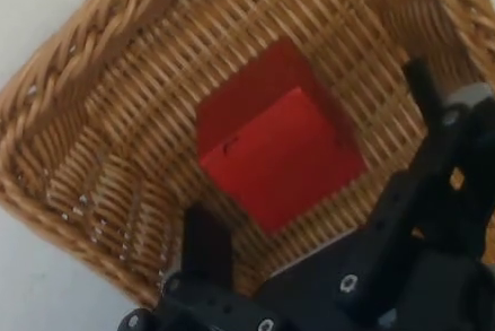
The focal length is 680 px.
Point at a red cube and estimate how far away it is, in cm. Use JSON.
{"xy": [281, 148], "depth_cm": 26.4}
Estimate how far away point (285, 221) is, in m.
0.286
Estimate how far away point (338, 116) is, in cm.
28.7
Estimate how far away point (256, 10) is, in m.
0.289
